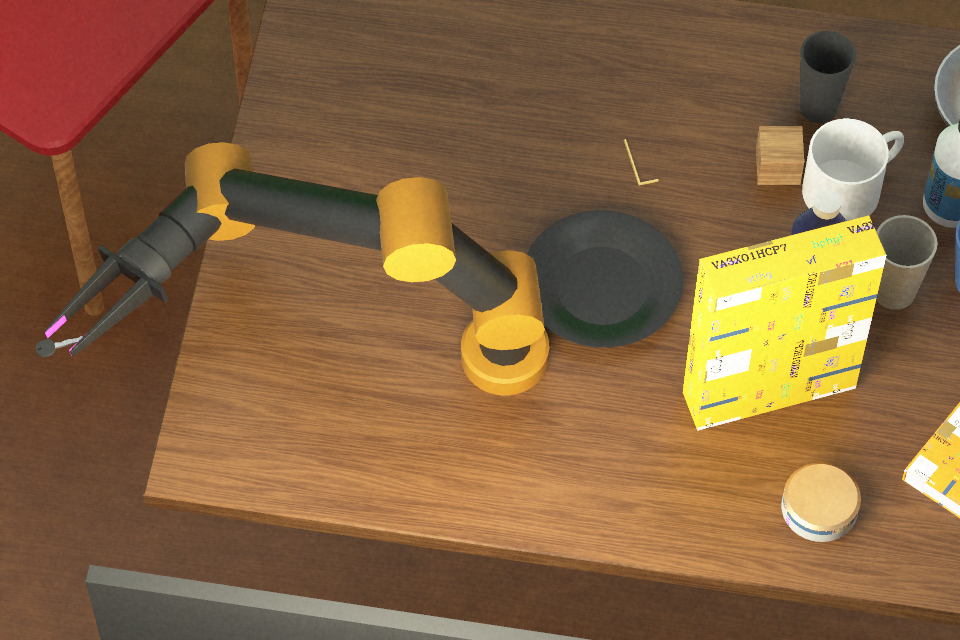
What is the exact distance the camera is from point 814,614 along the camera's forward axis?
4.126m

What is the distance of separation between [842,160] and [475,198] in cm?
43.9

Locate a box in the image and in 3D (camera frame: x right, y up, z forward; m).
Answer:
[781, 321], at (0.323, -0.002, 3.153)

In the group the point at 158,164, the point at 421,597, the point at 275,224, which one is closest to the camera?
the point at 275,224

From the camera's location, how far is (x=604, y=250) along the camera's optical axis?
11.263 ft

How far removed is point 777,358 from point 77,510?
4.441 ft

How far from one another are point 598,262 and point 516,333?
0.230 meters

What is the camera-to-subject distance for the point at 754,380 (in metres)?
3.252

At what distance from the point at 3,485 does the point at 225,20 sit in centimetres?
87.3

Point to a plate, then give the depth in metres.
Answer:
(606, 278), 3.414 metres

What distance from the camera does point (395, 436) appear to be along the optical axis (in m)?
3.312

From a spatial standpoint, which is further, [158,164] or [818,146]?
[158,164]

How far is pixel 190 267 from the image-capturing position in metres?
4.414

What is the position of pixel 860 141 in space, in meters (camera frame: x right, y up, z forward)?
(0.447, 0.210, 3.456)

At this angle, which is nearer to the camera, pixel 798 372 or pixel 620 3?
pixel 798 372

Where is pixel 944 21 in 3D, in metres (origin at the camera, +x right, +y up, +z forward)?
(0.734, 0.472, 4.648)

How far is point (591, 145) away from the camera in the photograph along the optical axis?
11.524 feet

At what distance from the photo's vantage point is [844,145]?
11.391 ft

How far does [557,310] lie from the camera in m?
3.386
